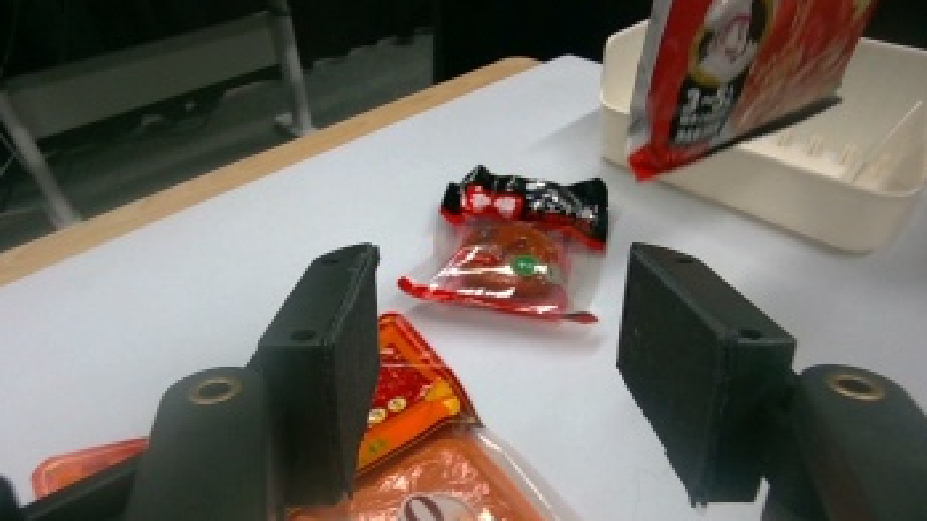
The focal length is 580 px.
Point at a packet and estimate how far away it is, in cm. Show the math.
Location: (524, 235)
Edges: (439, 228), (602, 253)
Apparent span = sqrt((602 - 439)^2 + (253 - 228)^2) = 165 px
Real span ≈ 11.3 cm
Distance = focal length * real span / apparent span = 580 * 11.3 / 165 = 39.7 cm
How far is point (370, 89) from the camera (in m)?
2.273
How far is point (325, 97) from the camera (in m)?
2.214
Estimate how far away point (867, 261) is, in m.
0.379
